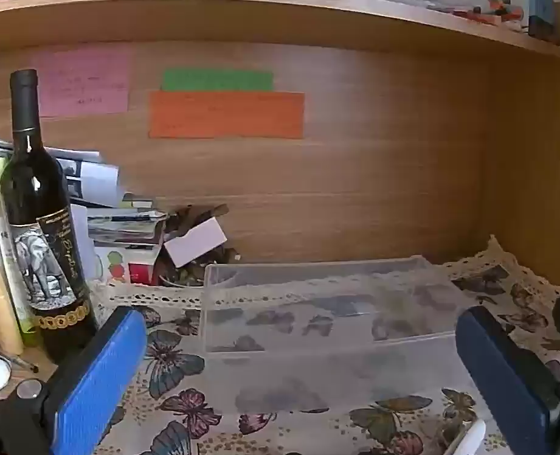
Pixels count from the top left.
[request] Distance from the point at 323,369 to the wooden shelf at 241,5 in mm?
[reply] That's roughly 333 millimeters.
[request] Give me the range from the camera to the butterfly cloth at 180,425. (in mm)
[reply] Looks like 268 millimeters.
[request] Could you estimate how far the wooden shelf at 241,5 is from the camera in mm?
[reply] About 257 millimeters from the camera.
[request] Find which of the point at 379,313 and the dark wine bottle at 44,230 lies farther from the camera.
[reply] The point at 379,313 is further.
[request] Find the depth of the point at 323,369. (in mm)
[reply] That's 345 millimeters.
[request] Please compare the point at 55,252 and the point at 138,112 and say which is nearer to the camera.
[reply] The point at 55,252, by the look of it.
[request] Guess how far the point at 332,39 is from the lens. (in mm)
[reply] I'd say 398 millimeters.
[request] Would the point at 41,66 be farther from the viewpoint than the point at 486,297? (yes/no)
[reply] no
